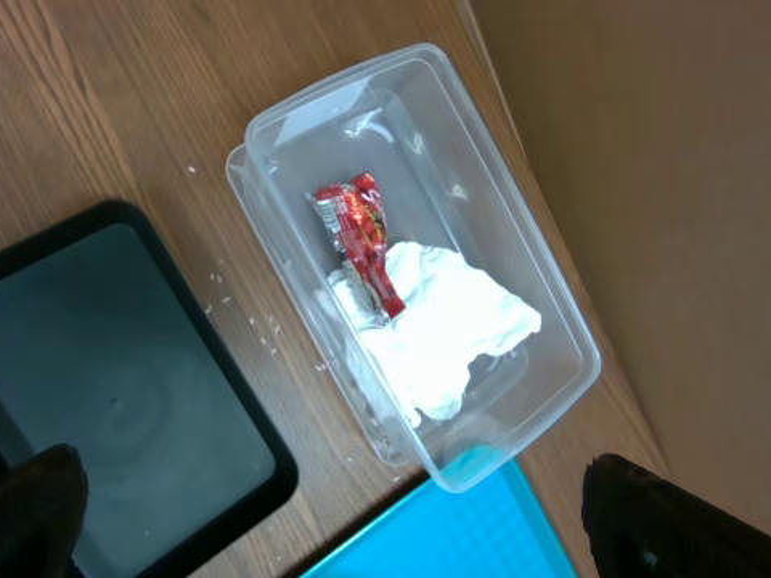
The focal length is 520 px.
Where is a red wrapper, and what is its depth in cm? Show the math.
Pixel: (347, 203)
Opposite edges: (343, 185), (384, 308)
Apparent size = √((384 − 343)² + (308 − 185)²) = 130 px
Actual size ≈ 11.7 cm
Depth = focal length × actual size ÷ apparent size = 520 × 11.7 ÷ 130 = 46.8 cm
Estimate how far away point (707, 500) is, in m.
0.566
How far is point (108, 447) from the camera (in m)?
0.405
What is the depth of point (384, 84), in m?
0.443
